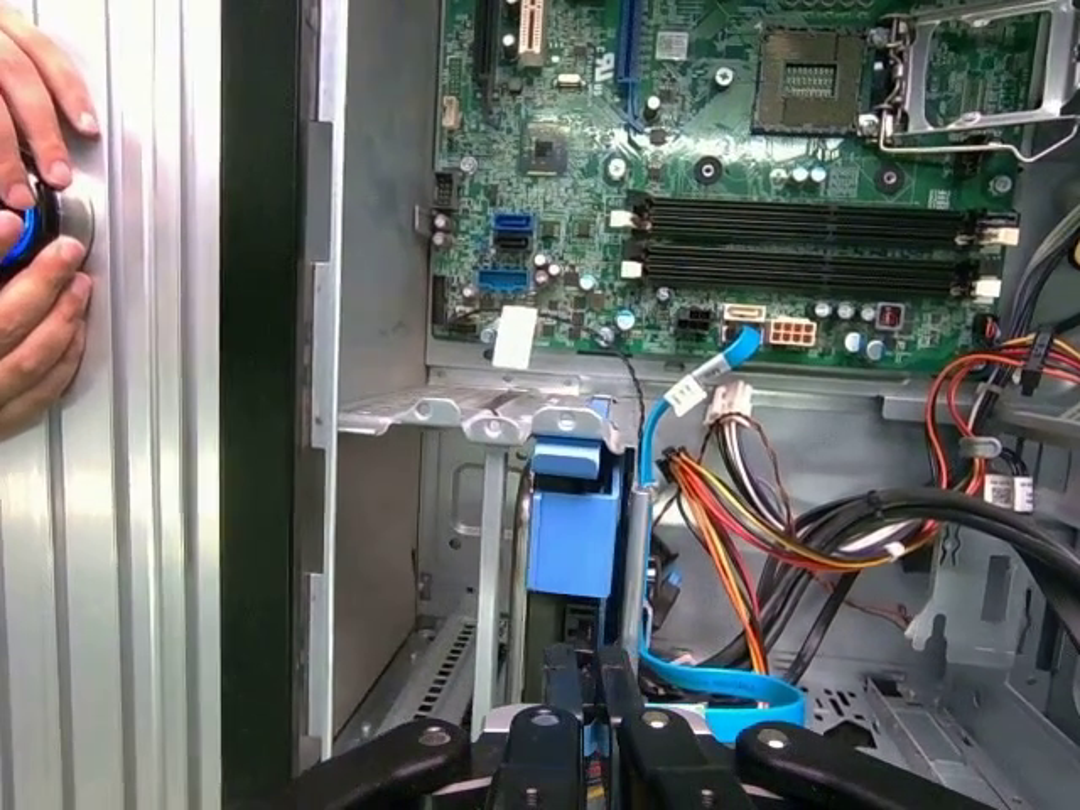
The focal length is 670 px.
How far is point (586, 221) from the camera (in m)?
0.29
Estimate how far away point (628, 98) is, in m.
0.28
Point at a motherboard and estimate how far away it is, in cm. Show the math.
Position in the image: (665, 176)
Edge pixels: (436, 186), (1013, 186)
Span in the image = 1013 - 436 = 577 px
Actual span ≈ 23.9 cm
Distance = focal length × actual span / span in the image = 670 × 23.9 / 577 = 27.8 cm
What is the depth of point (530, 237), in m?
0.29
